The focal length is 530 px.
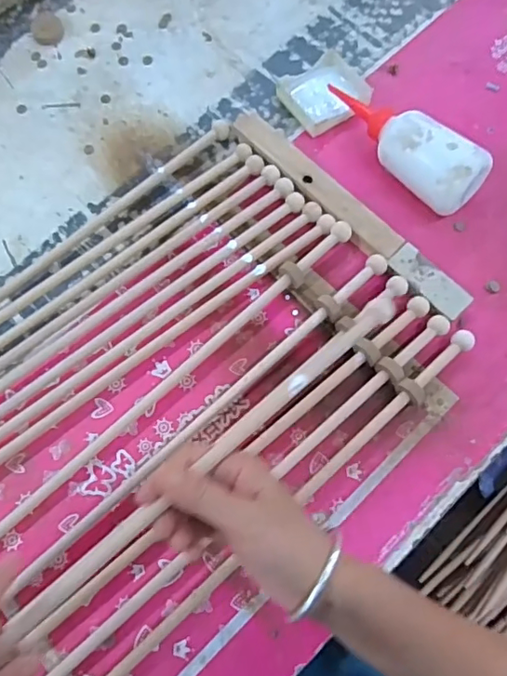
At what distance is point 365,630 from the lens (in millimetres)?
318

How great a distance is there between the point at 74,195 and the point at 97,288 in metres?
0.110

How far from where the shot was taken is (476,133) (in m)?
0.573

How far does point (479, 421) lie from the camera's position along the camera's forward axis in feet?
1.527

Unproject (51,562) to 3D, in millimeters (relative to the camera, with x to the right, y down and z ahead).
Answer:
(-166, 185, 409)

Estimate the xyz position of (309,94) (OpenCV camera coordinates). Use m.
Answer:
(0.056, -0.246, 0.572)

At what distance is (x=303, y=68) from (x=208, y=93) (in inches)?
4.18

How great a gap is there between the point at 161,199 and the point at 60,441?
0.842 feet

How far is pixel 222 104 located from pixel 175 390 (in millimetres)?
318

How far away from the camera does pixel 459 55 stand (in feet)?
2.012

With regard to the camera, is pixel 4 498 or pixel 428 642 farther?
pixel 4 498

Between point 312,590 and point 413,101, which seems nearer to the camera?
point 312,590

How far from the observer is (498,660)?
31.1cm

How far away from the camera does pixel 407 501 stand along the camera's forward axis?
439mm

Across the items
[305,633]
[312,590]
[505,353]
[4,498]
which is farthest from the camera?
[505,353]

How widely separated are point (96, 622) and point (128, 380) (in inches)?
8.01

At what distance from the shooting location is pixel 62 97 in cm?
58.6

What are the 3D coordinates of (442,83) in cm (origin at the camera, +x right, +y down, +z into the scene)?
(19.9, -26.6, 60.0)

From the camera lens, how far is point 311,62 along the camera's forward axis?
1.992ft

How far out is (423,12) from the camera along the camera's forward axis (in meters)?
0.630

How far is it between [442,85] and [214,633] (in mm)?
585

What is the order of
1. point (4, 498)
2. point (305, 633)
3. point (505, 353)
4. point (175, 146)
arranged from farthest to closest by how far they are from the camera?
point (175, 146)
point (505, 353)
point (4, 498)
point (305, 633)
